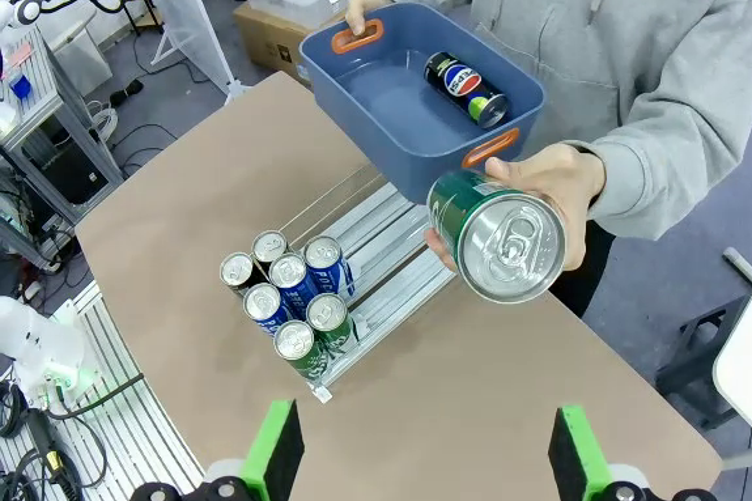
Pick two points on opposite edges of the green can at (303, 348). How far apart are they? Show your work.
Physical size ≈ 4.5 cm
Edges: (289, 363), (314, 338)
Apparent size = √((314 − 289)² + (363 − 338)²) = 35 px
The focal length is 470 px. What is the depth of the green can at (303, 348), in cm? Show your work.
Depth = focal length × physical size / apparent size = 470 × 4.5 / 35 = 60.4 cm
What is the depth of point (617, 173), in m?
0.400
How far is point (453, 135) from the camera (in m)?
0.550
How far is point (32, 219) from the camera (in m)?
1.614
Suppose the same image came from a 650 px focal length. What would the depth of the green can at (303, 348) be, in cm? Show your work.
Depth = focal length × physical size / apparent size = 650 × 4.5 / 35 = 83.6 cm
